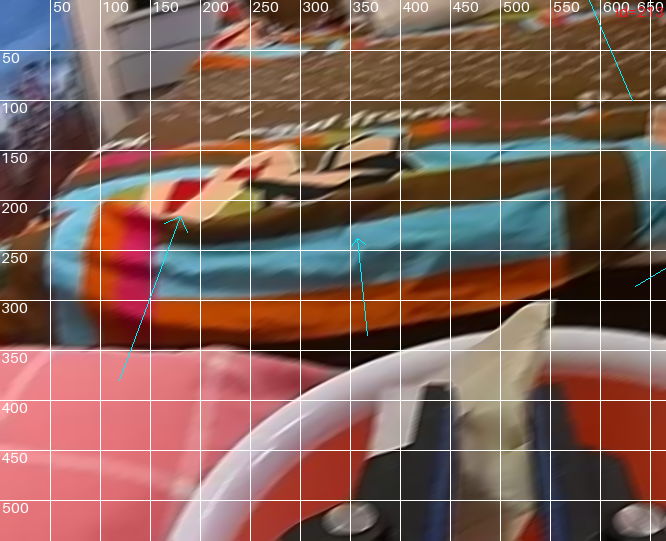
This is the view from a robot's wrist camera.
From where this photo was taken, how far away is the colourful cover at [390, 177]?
~63.3 cm

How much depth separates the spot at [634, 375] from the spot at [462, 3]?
~140.1 cm

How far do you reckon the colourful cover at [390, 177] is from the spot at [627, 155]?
~24.3 cm

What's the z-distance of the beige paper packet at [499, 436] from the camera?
~10.9 cm

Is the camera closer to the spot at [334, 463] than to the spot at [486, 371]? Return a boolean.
false

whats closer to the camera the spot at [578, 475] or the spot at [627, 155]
the spot at [578, 475]

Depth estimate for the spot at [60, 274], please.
~58.2 cm

